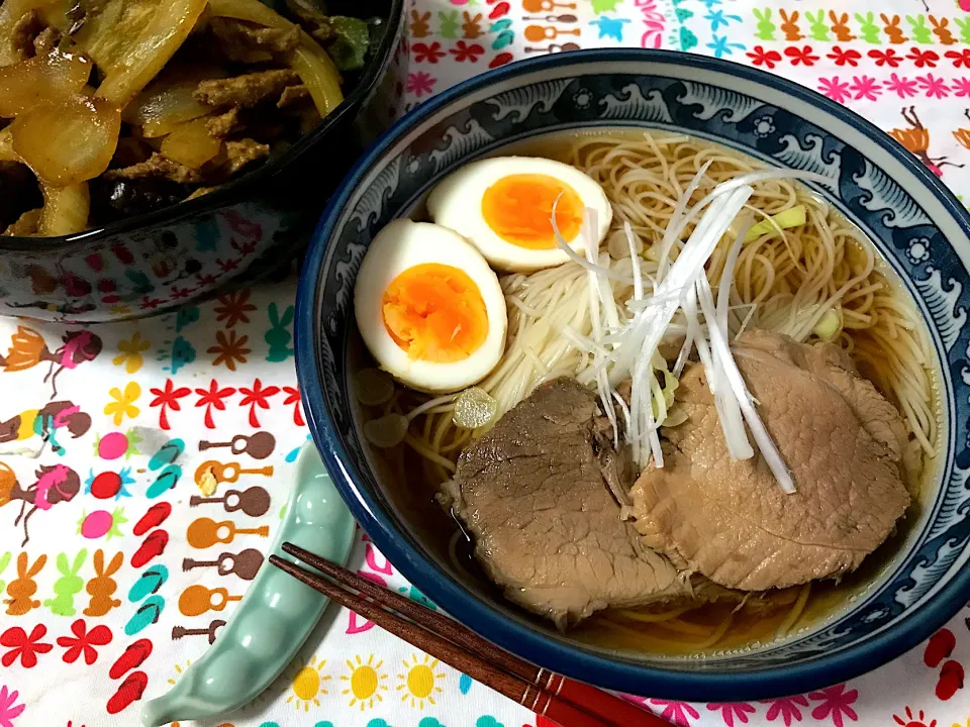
Sanity check: how long is the halved soft-boiled egg near (520, 209) really? Answer in cm.
A ruler laid along the halved soft-boiled egg near (520, 209) would read about 5.9 cm.

Which of these two is further from the camera: the sliced chashu pork near (747, 493), the halved soft-boiled egg near (520, 209)?
Comparing how far the sliced chashu pork near (747, 493) and the halved soft-boiled egg near (520, 209) are from the camera, the farther is the halved soft-boiled egg.

Before I pick it up, is the sliced chashu pork near (747, 493) wider than 5 cm? (Y/N)
Y.

Does the width of the halved soft-boiled egg near (520, 209) exceed 6 cm? (Y/N)
N.

